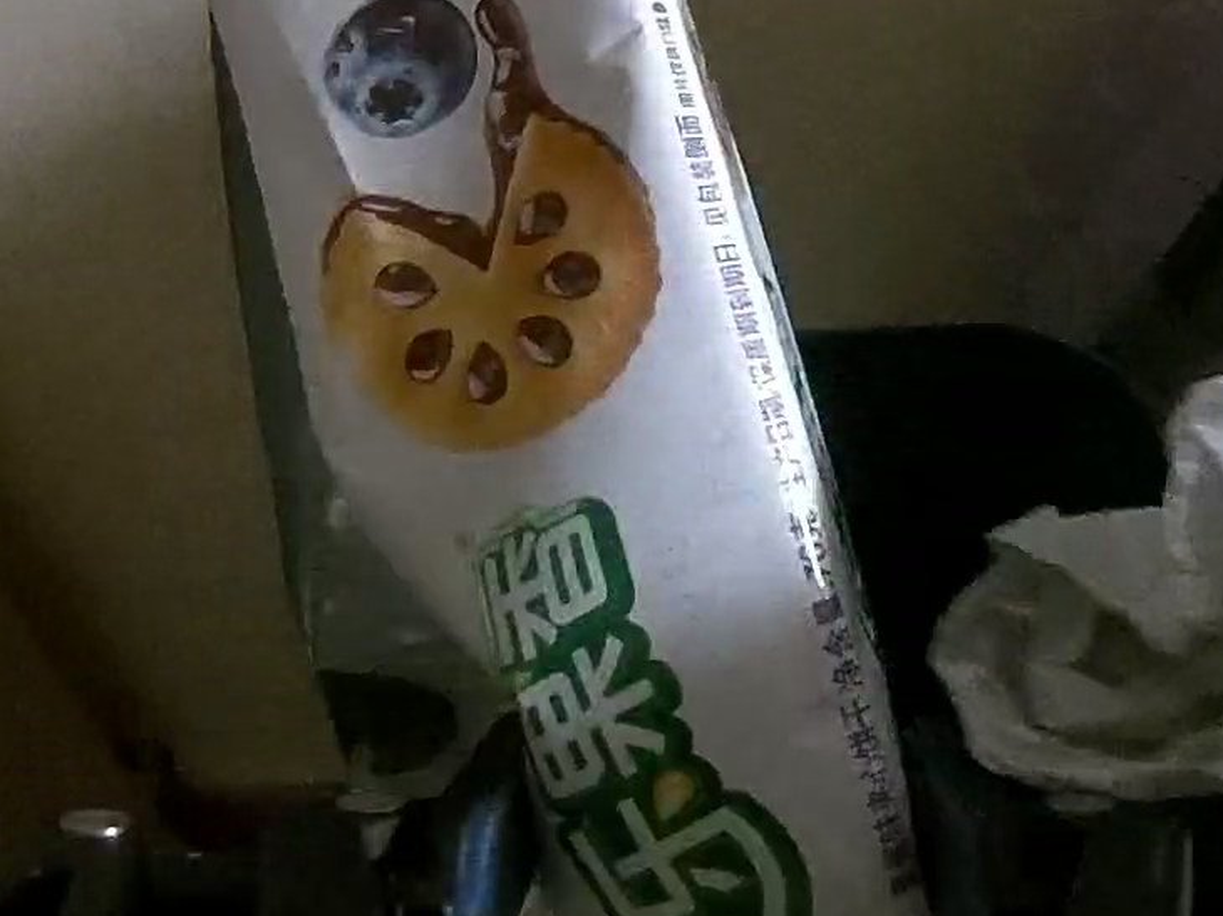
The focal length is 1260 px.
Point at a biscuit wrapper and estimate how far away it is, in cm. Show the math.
Pixel: (536, 313)
Edge pixels: (353, 512), (799, 377)
Size in pixels = √((799 - 353)² + (512 - 377)²) = 466 px
Physical size ≈ 5.1 cm
Distance = focal length × physical size / size in pixels = 1260 × 5.1 / 466 = 13.8 cm
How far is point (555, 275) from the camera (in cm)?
12.8
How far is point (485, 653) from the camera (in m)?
0.132
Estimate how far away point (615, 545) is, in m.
0.129
